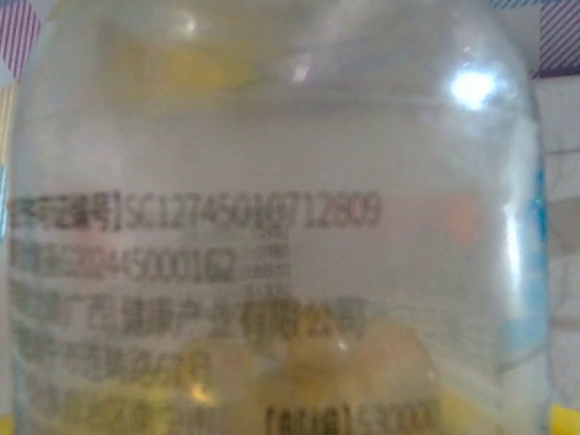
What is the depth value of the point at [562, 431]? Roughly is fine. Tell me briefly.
6 centimeters.
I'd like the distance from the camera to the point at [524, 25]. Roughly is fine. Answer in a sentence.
The point at [524, 25] sits about 64 centimeters away.
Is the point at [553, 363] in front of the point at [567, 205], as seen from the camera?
Yes
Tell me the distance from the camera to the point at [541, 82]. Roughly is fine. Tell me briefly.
Looks like 60 centimeters.
